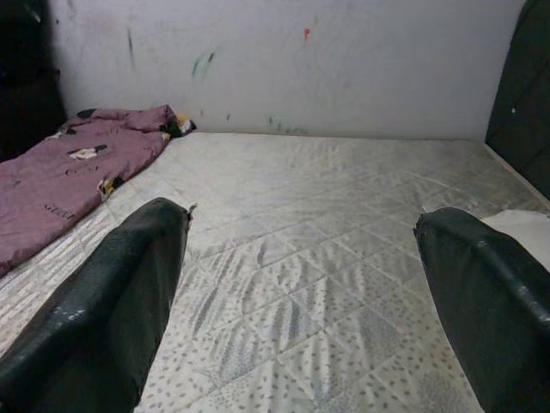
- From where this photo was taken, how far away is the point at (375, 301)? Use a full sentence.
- Looking through the camera, the point at (375, 301) is about 0.610 m away.
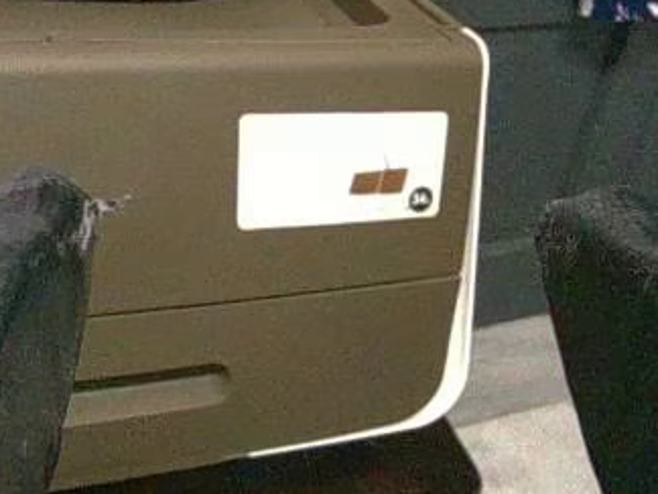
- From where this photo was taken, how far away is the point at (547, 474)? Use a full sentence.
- Looking through the camera, the point at (547, 474) is about 1.062 m away.
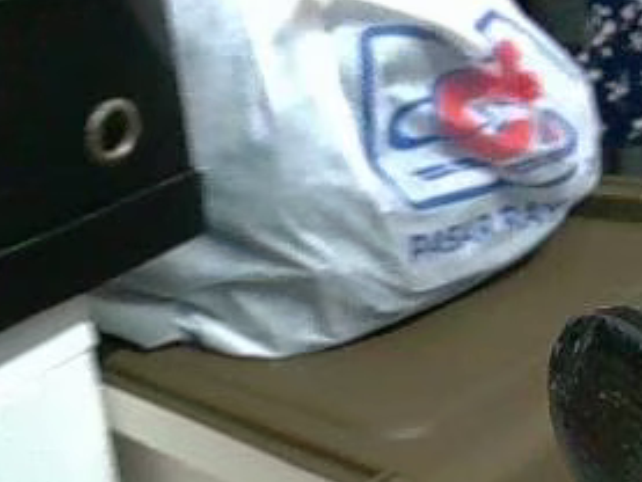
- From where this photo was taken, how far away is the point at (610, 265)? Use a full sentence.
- Looking through the camera, the point at (610, 265) is about 0.525 m away.
